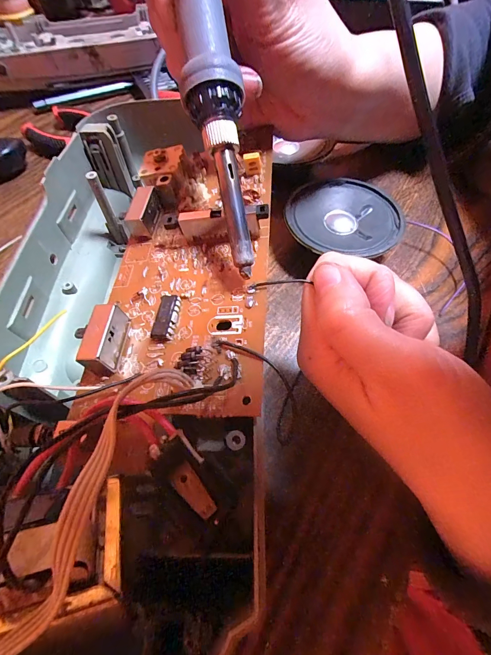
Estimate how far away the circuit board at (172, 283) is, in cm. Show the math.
Endpoints: (175, 146), (177, 414)
True span ≈ 11.4 cm
Span in the image = √((177 - 175)² + (414 - 146)²) = 268 px
Focal length ≈ 320 px
Distance = focal length × true span / span in the image = 320 × 11.4 / 268 = 13.6 cm
